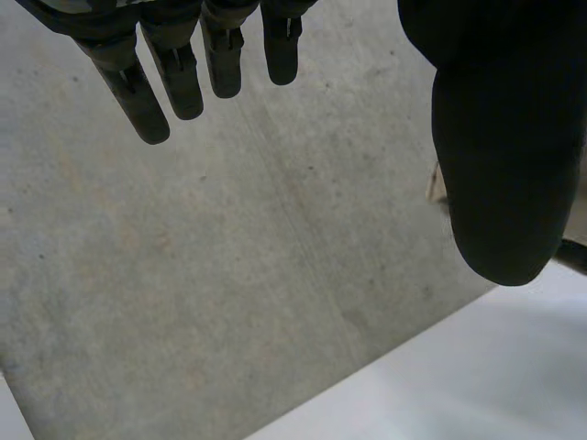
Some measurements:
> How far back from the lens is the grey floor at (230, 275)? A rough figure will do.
Around 0.70 m.
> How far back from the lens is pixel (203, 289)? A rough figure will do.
Around 0.69 m.
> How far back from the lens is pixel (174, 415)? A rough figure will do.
Around 0.66 m.
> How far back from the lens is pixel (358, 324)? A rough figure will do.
Around 0.76 m.
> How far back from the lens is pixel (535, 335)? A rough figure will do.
Around 0.65 m.
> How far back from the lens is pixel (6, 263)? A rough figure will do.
Around 0.61 m.
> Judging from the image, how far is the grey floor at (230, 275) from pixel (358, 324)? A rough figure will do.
~0.29 m
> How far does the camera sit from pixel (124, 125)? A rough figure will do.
It's 0.66 m away.
